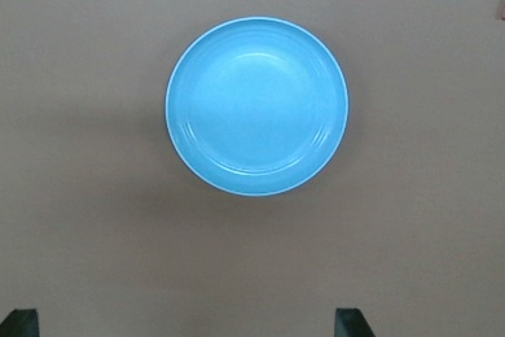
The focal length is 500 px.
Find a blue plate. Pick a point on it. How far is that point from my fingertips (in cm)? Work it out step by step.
Where the fingertips would meet: at (188, 320), depth: about 16.4 cm
Blue plate: at (257, 106), depth: about 56.1 cm
Forward = object depth - fingertip depth = 56.1 - 16.4 = 39.7 cm
Right of the fingertips: about 5.1 cm
Down from the fingertips: about -8.8 cm
Distance = sqrt(forward^2 + right^2 + down^2) = sqrt(39.7^2 + 5.1^2 + (-8.8)^2) = 41.0 cm
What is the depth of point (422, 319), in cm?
63.0
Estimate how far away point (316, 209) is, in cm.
59.6
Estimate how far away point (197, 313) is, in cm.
62.5
